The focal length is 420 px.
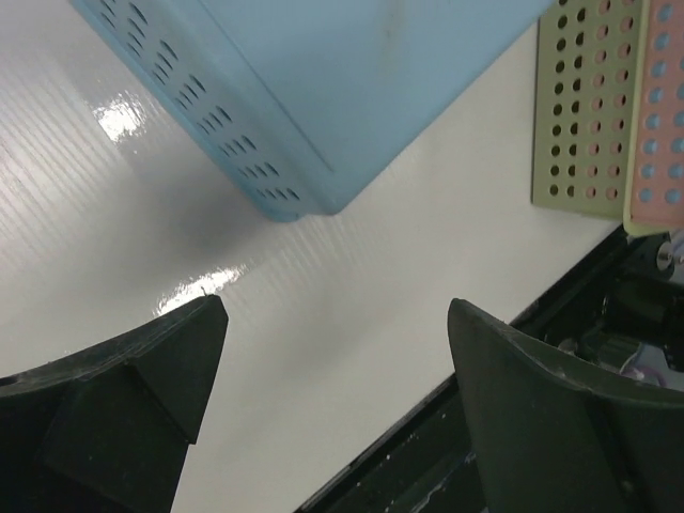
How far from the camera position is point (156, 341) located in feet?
0.330

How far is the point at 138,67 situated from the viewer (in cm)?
20.0

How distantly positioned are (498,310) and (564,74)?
0.601ft

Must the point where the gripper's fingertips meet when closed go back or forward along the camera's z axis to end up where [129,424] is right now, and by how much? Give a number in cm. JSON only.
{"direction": "back", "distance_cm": 6.1}

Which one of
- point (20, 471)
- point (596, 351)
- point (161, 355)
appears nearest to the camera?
point (20, 471)

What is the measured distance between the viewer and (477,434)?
0.377 feet

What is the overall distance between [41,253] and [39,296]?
21 millimetres

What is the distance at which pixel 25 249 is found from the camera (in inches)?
7.85

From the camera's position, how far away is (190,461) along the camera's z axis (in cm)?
25.7

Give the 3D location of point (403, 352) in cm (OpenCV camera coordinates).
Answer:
(4.5, 7.0, 31.3)

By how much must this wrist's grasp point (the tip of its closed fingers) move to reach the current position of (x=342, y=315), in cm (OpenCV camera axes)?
(0.5, 2.2, 13.3)

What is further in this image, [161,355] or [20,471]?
[161,355]

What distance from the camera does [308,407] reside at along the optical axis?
11.27 inches

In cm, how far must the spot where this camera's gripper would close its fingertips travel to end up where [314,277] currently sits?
11.9

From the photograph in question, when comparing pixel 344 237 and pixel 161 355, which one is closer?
pixel 161 355

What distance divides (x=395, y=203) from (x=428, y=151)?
42mm

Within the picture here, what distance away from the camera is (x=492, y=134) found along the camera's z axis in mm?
304

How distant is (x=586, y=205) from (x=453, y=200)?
0.090m

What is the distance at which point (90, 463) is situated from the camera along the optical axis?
75 millimetres

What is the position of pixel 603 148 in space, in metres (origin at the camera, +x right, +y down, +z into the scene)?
(0.170, -0.072, 0.272)

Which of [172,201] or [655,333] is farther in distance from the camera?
[655,333]

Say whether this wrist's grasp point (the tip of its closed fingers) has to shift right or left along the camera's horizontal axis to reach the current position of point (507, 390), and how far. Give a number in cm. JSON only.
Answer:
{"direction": "right", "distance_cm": 4.1}

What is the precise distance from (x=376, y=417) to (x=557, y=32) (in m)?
0.305

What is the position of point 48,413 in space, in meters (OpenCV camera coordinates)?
(-0.045, 0.024, 0.065)

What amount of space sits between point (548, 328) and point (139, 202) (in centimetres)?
34.0

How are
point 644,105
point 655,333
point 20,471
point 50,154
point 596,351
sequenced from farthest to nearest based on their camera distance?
1. point 596,351
2. point 655,333
3. point 644,105
4. point 50,154
5. point 20,471

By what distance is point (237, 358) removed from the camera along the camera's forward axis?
25.7 cm
